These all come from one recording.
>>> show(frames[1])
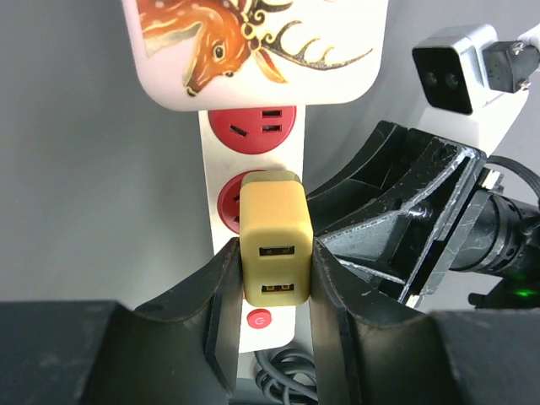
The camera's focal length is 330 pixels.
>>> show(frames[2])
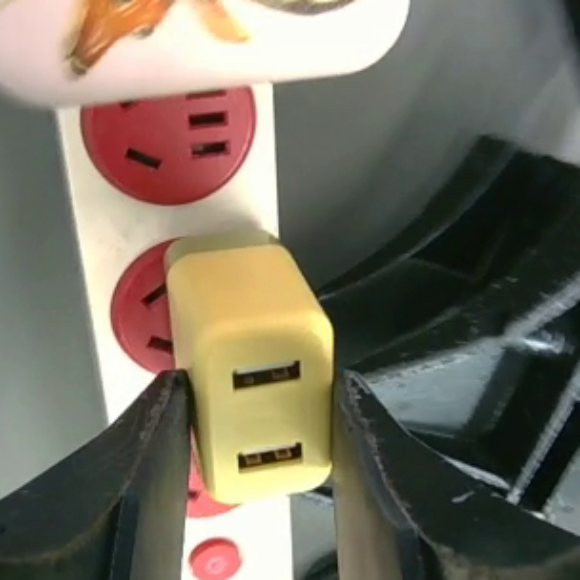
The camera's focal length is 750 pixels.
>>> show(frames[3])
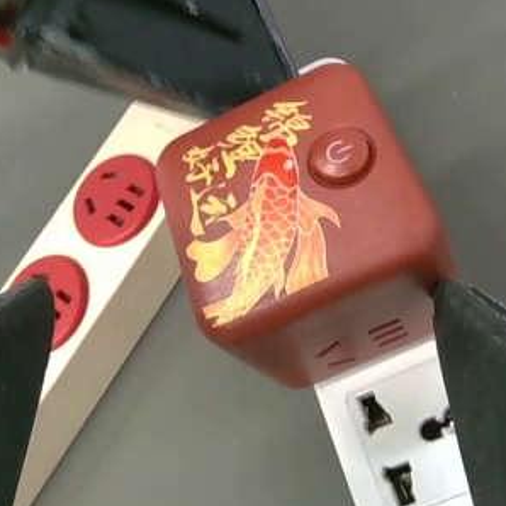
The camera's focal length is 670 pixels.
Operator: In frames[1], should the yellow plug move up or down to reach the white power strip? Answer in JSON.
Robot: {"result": "down"}
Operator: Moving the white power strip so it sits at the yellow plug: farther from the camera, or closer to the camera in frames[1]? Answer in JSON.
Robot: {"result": "closer"}
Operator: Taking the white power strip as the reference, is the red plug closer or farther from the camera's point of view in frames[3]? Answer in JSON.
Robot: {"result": "closer"}
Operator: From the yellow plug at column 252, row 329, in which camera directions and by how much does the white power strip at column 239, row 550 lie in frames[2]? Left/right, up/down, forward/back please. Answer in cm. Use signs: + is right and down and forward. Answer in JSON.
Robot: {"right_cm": -0.4, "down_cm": 6.3, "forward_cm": 7.0}
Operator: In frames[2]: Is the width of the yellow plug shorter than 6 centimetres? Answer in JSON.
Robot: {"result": true}
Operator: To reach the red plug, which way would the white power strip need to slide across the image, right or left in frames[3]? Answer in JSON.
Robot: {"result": "right"}
